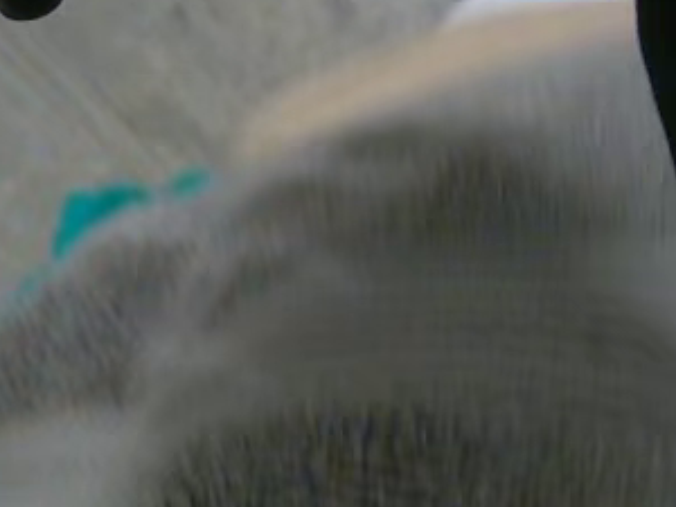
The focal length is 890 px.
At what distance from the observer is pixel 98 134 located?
0.629m

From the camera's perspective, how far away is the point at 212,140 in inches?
26.45

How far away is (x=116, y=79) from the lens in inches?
24.98

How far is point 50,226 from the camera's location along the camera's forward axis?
61.5 centimetres

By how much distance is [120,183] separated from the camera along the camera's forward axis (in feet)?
2.093

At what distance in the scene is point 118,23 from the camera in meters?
0.634

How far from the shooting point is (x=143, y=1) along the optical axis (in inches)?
25.29

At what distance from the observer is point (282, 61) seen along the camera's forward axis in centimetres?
69.8
